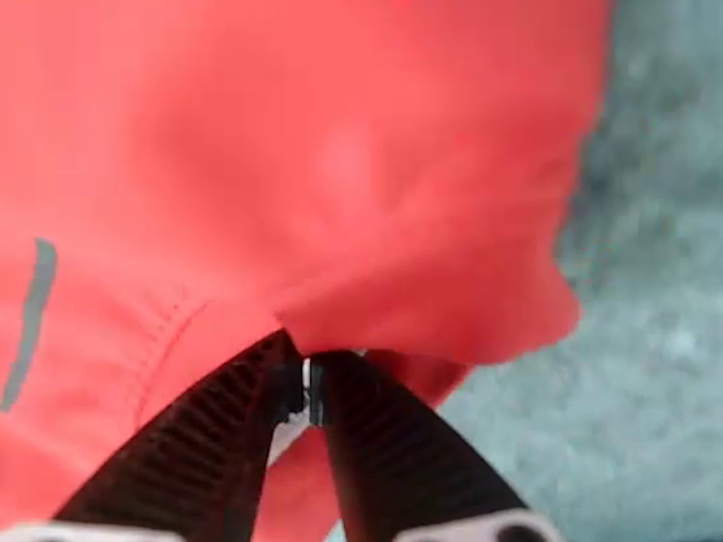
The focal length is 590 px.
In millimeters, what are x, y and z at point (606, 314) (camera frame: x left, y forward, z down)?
(-52, 128, 9)

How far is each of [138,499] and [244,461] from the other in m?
0.016

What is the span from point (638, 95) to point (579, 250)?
0.031 meters

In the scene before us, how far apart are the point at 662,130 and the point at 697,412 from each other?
0.085 metres

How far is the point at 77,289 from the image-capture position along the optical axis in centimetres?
13.4

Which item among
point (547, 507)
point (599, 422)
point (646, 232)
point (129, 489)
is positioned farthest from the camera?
point (547, 507)

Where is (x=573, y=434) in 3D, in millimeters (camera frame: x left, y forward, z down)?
(-57, 163, 44)

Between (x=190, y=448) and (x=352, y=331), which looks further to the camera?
(x=352, y=331)

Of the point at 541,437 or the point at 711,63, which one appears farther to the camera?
the point at 541,437

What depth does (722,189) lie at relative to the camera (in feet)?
0.336

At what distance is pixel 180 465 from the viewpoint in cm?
9.1

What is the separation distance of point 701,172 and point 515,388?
0.225ft

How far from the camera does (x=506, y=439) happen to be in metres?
0.168

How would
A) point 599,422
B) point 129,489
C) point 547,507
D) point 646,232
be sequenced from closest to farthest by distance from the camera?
1. point 129,489
2. point 646,232
3. point 599,422
4. point 547,507

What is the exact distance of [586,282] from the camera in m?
0.121

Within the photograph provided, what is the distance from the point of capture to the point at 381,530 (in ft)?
0.271

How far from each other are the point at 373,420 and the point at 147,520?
4.0 cm

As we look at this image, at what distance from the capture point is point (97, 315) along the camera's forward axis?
0.138 meters

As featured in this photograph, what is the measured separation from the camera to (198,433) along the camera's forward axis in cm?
9.8

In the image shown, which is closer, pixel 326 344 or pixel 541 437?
pixel 326 344

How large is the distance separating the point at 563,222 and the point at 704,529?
156mm

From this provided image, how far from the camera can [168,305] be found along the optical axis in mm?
136

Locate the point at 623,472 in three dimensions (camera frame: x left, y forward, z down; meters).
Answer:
(-0.077, 0.177, 0.059)
